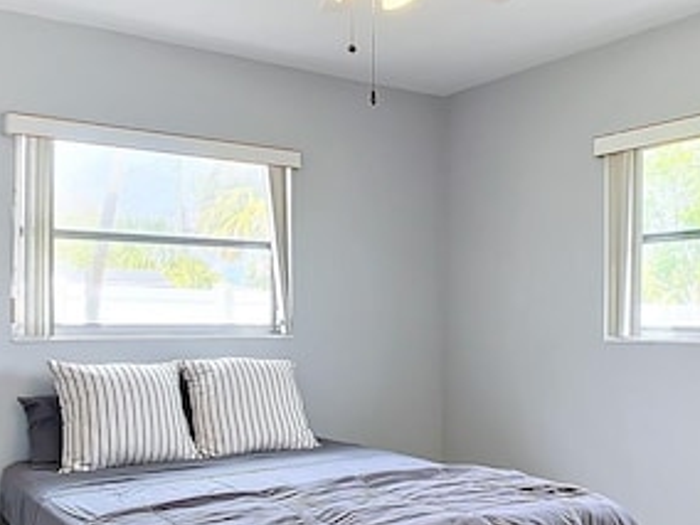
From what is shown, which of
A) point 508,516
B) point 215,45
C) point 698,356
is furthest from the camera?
point 215,45

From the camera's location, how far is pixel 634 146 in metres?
3.80

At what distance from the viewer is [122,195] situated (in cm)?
399

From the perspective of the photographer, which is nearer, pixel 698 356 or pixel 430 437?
pixel 698 356

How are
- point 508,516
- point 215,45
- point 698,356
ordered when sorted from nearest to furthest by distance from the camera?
point 508,516 → point 698,356 → point 215,45

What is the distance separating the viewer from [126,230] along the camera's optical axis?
13.1 feet

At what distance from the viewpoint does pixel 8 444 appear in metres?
3.63

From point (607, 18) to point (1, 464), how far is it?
130 inches

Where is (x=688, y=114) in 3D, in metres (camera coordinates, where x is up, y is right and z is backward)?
(0.64, 1.49, -3.60)

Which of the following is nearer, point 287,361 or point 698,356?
point 698,356

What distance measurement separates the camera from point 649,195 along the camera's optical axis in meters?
3.83

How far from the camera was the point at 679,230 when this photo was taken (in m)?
3.68

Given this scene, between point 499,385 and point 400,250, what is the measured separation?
3.18 ft

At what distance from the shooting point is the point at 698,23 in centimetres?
360

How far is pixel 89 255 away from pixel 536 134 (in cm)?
234

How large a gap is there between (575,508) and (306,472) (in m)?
1.09

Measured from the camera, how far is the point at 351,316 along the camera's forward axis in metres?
4.62

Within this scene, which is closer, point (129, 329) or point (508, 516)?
point (508, 516)

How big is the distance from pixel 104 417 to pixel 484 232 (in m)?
2.35

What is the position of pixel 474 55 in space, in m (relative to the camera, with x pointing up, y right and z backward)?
(1.04, 0.64, -4.25)

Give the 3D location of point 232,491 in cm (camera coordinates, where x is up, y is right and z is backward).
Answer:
(-78, -39, -277)

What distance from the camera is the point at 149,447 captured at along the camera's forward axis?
346 centimetres

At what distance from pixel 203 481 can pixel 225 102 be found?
2043 millimetres
